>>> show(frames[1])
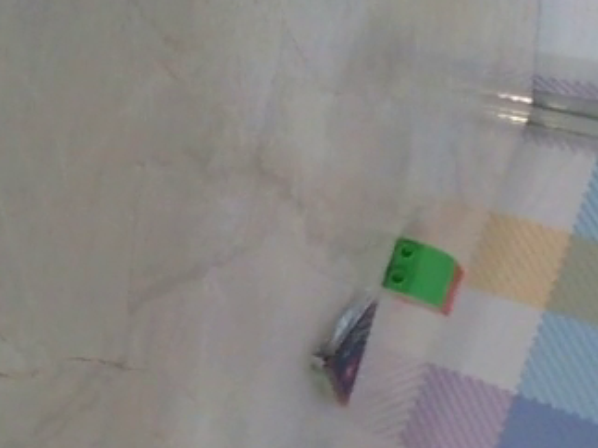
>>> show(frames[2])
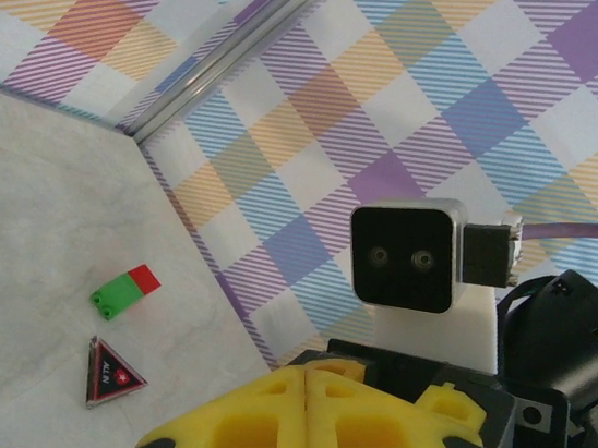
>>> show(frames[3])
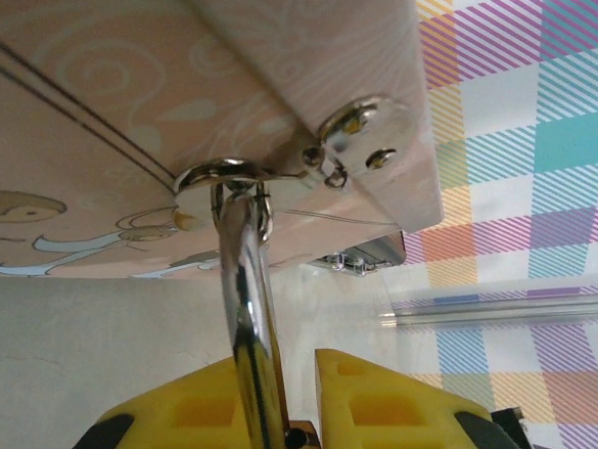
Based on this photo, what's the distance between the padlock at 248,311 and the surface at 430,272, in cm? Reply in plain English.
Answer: Straight-line distance, the padlock at 248,311 to the surface at 430,272: 77.6 cm.
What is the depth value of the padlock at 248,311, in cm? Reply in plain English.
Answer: The camera depth at the padlock at 248,311 is 5.7 cm.
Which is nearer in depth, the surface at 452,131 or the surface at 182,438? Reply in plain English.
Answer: Of the surface at 452,131 and the surface at 182,438, the shallower in depth is the surface at 182,438.
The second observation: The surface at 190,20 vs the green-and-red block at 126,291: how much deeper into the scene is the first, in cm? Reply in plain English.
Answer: The distance from the camera to the surface at 190,20 exceeds that to the green-and-red block at 126,291 by 20.3 cm.
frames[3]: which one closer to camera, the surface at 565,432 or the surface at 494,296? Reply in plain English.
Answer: Between the surface at 565,432 and the surface at 494,296, the one more in the foreground is the surface at 565,432.
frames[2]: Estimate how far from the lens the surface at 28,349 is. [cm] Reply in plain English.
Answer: The camera depth at the surface at 28,349 is 33.8 cm.
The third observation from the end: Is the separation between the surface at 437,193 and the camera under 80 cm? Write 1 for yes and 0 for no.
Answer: 1
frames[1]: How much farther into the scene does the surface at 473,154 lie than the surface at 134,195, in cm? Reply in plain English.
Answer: The difference in camera distance, the surface at 473,154 minus the surface at 134,195, is 37.4 cm.
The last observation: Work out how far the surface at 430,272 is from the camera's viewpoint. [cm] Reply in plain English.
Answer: The surface at 430,272 is at a depth of 78.3 cm.
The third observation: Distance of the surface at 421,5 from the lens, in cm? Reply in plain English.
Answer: The camera is separated from the surface at 421,5 by 43.3 cm.
